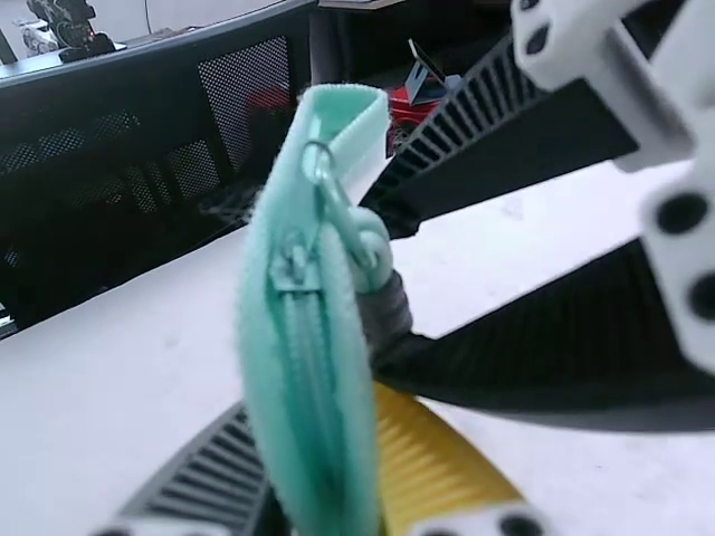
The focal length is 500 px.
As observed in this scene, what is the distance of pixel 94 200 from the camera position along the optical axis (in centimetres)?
56.9

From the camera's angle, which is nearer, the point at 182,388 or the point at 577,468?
the point at 577,468

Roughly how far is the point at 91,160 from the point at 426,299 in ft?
1.292

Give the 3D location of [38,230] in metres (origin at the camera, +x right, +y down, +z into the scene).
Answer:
(-0.351, -0.044, 0.557)

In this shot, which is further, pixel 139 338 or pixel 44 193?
pixel 44 193

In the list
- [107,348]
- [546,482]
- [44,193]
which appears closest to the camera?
[546,482]

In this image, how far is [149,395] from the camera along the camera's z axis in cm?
34.8

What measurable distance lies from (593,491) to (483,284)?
16.6cm

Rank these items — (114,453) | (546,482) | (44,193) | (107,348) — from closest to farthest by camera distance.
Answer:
1. (546,482)
2. (114,453)
3. (107,348)
4. (44,193)

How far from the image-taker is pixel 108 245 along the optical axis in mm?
613

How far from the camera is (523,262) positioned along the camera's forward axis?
1.281 feet

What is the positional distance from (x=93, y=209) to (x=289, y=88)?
0.911 ft

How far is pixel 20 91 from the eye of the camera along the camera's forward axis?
437mm

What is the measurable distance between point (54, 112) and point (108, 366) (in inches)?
10.11

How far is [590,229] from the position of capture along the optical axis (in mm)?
409

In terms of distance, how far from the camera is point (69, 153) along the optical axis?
20.39 inches

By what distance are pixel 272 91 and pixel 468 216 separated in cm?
32.4

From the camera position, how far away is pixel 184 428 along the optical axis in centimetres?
32.0

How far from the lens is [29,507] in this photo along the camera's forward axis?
0.294 meters

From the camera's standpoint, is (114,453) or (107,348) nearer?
(114,453)

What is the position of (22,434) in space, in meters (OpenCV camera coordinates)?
(-0.226, 0.111, 0.340)

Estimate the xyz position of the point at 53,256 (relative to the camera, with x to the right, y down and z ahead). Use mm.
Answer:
(-353, -17, 587)

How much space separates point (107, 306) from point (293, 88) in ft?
1.169
